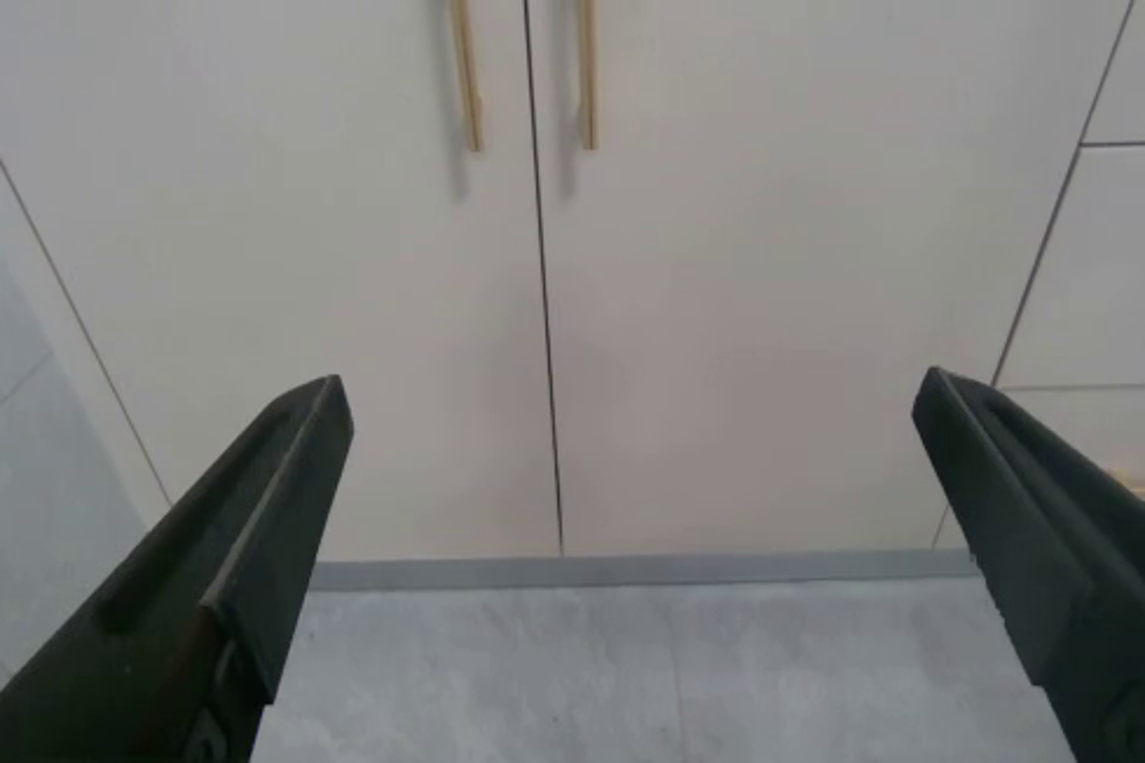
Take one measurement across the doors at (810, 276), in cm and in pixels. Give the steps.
Actual span ≈ 40.3 cm
Edges: (549, 276), (1024, 276)
Span in the image = 1024 − 549 = 475 px
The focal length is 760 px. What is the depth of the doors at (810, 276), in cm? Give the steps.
Distance from the camera = focal length × actual span / span in the image = 760 × 40.3 / 475 = 64.5 cm
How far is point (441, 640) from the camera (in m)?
0.901
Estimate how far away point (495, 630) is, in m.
0.908
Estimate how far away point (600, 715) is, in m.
0.826
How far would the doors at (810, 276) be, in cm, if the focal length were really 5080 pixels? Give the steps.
Distance from the camera = focal length × actual span / span in the image = 5080 × 40.3 / 475 = 431.0 cm
